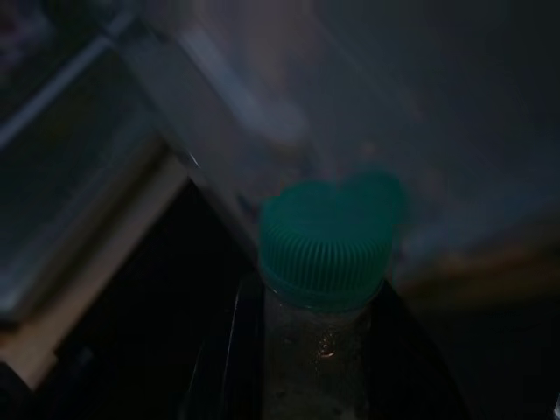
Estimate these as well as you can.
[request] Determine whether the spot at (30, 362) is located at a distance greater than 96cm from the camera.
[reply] no
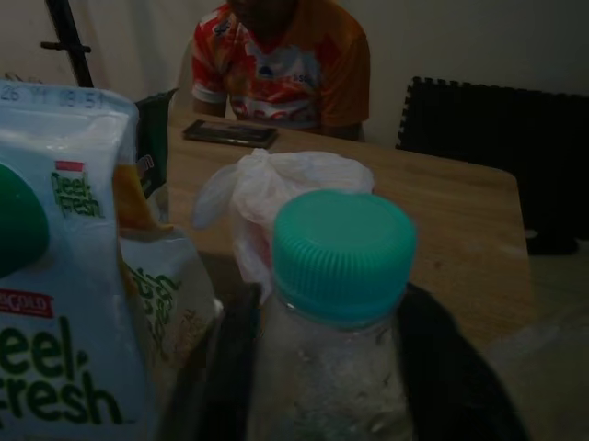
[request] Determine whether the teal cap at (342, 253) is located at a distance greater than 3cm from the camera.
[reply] yes
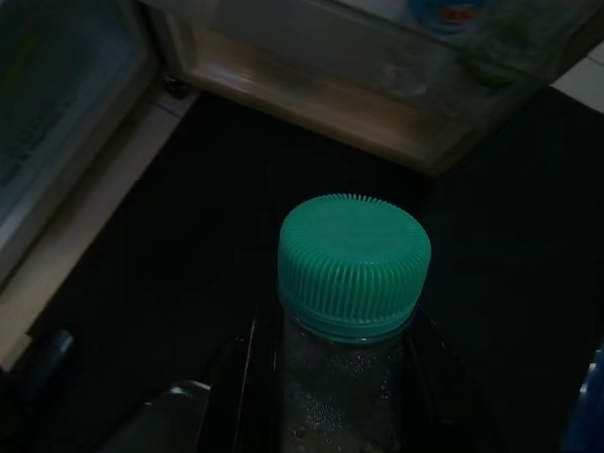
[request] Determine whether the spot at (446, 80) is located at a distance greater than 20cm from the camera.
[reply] yes
